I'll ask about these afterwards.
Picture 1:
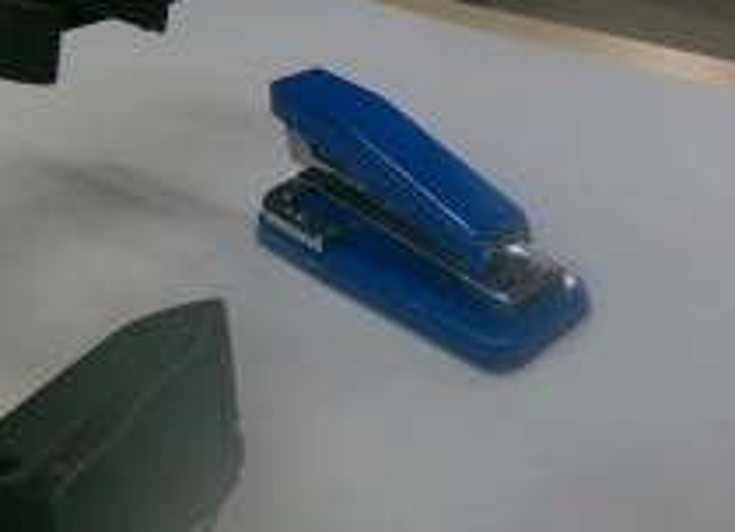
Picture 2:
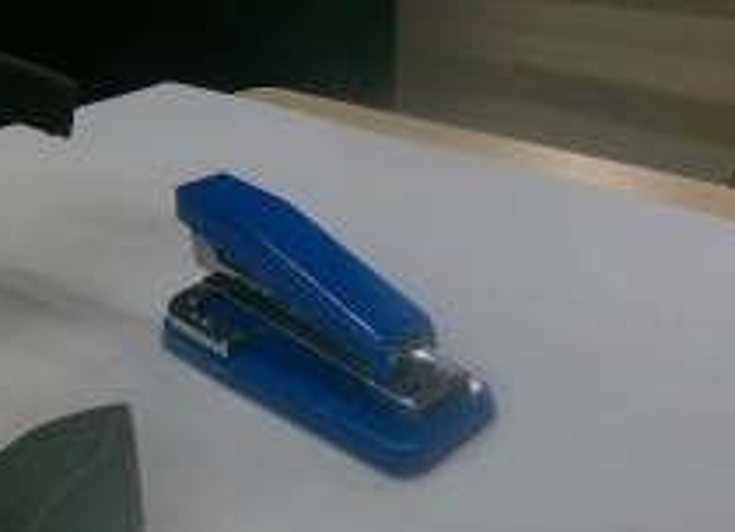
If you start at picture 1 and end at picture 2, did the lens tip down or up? up
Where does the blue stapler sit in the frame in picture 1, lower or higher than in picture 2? higher
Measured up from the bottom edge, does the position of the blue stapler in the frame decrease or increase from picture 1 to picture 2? decrease
